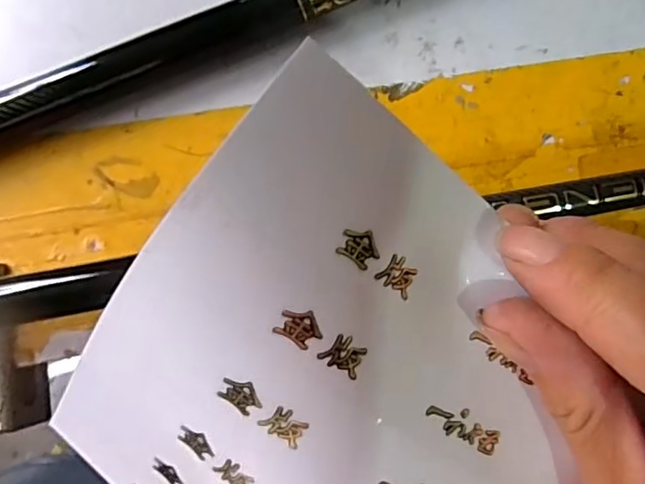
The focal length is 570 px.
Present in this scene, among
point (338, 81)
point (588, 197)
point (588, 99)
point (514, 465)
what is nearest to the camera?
point (338, 81)

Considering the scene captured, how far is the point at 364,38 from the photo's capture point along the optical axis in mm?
312

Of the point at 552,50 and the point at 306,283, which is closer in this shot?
the point at 306,283

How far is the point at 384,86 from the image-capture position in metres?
0.309

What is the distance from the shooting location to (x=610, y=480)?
0.388 ft

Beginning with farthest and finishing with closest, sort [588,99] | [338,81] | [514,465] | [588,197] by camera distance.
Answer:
[588,99] > [588,197] > [514,465] > [338,81]

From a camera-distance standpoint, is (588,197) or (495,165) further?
(495,165)

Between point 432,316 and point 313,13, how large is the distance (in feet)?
0.747

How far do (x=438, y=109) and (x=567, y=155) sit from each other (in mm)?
75

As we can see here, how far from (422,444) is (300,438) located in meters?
0.027

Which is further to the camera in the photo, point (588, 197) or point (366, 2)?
point (366, 2)

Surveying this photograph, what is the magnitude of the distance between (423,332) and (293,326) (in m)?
0.028

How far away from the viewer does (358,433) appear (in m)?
0.119

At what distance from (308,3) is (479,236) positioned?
21.9 cm

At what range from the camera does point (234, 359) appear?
0.117 m

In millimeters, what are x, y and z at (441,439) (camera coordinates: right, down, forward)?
(27, 45, 125)

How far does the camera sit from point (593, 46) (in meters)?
0.297

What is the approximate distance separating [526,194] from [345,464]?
18.4 cm

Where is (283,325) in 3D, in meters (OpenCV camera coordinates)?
(-0.006, 0.016, 0.112)

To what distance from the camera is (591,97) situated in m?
0.295

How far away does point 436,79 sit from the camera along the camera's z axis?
307mm

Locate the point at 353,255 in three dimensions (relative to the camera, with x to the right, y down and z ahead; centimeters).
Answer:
(0.7, 0.3, 11.2)

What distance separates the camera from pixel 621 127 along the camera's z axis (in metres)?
0.291
